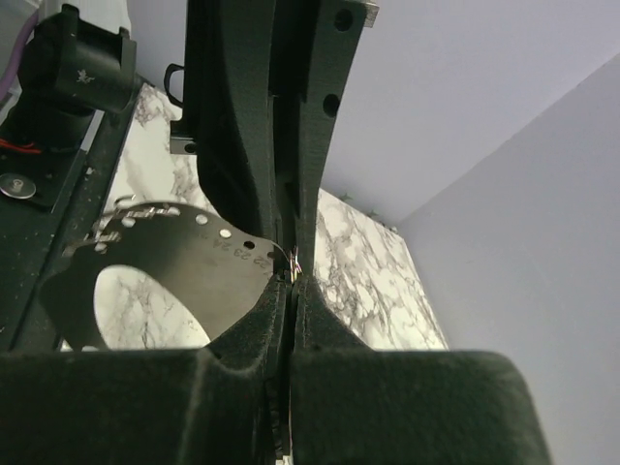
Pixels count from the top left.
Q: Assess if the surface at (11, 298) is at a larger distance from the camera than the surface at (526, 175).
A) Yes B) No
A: B
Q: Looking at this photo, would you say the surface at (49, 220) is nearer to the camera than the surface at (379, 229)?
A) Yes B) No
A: A
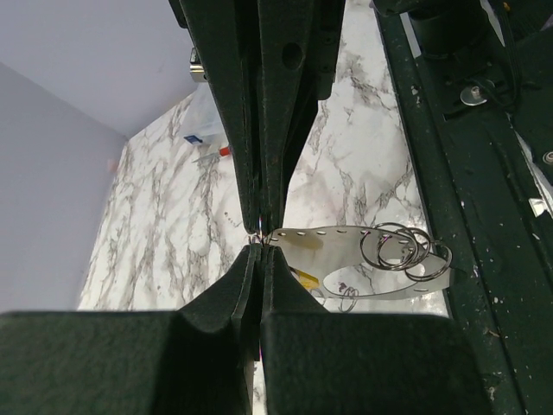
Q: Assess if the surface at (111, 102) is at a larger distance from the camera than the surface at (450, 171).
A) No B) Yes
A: B
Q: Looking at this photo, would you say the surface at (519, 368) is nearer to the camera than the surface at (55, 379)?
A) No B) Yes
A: A
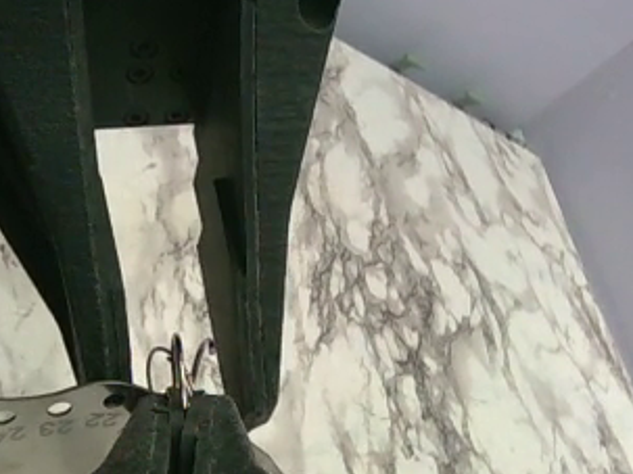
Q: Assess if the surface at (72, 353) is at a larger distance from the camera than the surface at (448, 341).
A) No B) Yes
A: A
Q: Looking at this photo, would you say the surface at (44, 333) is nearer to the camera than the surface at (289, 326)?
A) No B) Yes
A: B
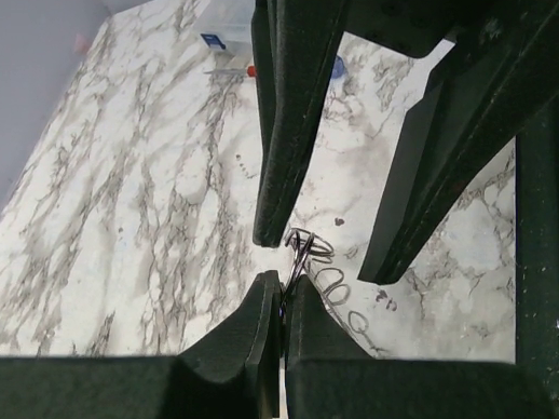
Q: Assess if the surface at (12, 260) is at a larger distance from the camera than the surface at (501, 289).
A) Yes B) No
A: A
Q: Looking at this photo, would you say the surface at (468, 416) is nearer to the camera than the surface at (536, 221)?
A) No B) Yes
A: B
